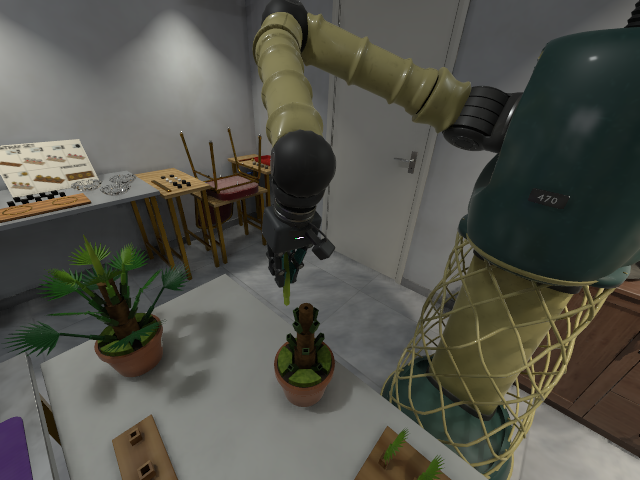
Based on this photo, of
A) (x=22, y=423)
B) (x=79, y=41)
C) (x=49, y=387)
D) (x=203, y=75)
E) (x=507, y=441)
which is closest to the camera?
(x=22, y=423)

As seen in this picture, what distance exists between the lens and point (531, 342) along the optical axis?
0.913m

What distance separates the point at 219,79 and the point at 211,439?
2.675 meters

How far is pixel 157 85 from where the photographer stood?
2.062 meters

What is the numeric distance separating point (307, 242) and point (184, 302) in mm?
746

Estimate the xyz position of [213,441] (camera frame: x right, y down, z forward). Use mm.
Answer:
(-241, 456, 603)

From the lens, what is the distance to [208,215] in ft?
6.967

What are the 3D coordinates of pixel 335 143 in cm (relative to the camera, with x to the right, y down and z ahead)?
(12.9, -80.1, 221.6)

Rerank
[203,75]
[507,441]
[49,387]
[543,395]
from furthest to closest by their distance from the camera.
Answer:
[203,75], [507,441], [543,395], [49,387]

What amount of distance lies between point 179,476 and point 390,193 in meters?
1.905

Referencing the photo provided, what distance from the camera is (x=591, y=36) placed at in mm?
462

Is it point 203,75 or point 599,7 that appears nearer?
point 599,7

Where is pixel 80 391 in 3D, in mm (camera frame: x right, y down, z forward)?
(-616, 390, 686)

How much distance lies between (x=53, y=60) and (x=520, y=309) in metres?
2.752

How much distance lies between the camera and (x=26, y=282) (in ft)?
6.246

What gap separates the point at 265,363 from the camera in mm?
775

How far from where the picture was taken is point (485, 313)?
98.2 cm

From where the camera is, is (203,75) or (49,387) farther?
(203,75)

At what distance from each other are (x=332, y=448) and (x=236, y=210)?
8.986 ft

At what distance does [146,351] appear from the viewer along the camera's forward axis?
69.2cm

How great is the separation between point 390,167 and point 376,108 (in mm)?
419

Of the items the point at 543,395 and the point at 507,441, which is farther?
the point at 507,441

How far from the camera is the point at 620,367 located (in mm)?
1149
